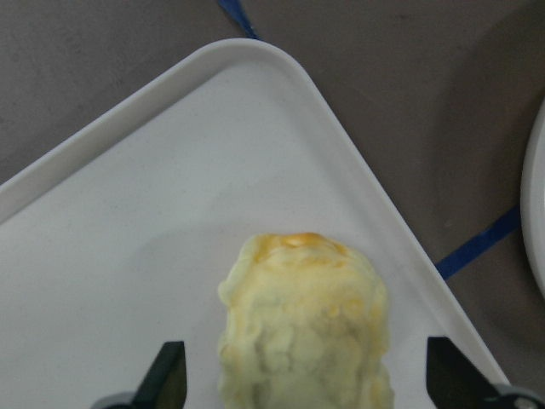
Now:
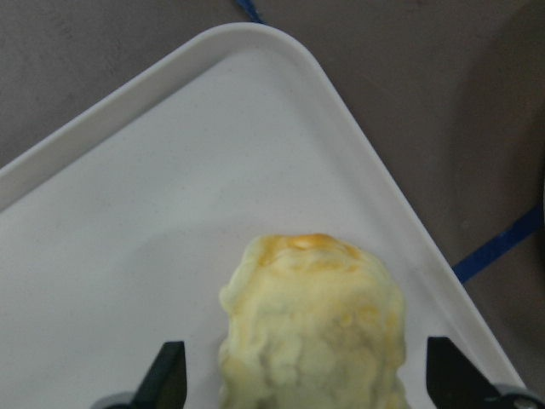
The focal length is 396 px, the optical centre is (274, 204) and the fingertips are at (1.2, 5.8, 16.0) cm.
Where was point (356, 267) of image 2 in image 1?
[343, 263]
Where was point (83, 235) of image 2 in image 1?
[91, 235]
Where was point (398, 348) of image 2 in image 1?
[381, 337]
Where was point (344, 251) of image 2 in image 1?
[332, 249]
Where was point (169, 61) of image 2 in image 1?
[171, 74]
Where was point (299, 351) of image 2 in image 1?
[290, 340]
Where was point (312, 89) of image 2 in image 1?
[303, 100]
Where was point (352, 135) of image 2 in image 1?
[340, 141]
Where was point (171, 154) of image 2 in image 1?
[173, 160]
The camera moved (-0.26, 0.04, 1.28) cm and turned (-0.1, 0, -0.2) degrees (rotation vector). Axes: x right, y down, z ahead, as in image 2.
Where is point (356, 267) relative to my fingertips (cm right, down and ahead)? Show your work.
Same point in image 1: (343, 263)
Lens distortion: small
Without the rotation = (343, 263) rotated by (0.1, 0, 0.2) degrees = (343, 263)
Parallax in x = 343 − 356 = -13 px
Pixels from centre = 343 − 274 = 69 px
Depth = (focal length × move right − pixels from centre × move ahead) ÷ parallax = (396 × (-0.26) − 69 × 1.28) ÷ (-13) = (-102.96 − 88.32) ÷ (-13) = -191.28 ÷ (-13) = 14.7 cm
Right of the camera = (x − centre x) × depth ÷ focal length = (356 − 274) × 14.7 ÷ 396 = 3.0 cm
Down from the camera = (y − centre y) × depth ÷ focal length = (267 − 204) × 14.7 ÷ 396 = 2.3 cm
From the fingertips = (right, down, depth) − fingertips = (3.0, 2.3, 14.7) − (1.2, 5.8, 16.0) = (1.8, -3.5, -1.3) cm
Between the fingers? no
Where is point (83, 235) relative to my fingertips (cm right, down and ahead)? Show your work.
Same point in image 1: (91, 235)
Lens distortion: small
Without the rotation = (91, 235) rotated by (0.1, 0, 0.2) degrees = (91, 234)
Parallax in x = 91 − 83 = 8 px, too small to triangulate
Depth ≈ 15.9 cm
Right of the camera = (x − centre x) × depth ÷ focal length = (83 − 274) × 15.9 ÷ 396 = -7.7 cm
Down from the camera = (y − centre y) × depth ÷ focal length = (235 − 204) × 15.9 ÷ 396 = 1.2 cm
From the fingertips = (right, down, depth) − fingertips = (-7.7, 1.2, 15.9) − (1.2, 5.8, 16.0) = (-8.9, -4.6, -0.1) cm
Between the fingers? no
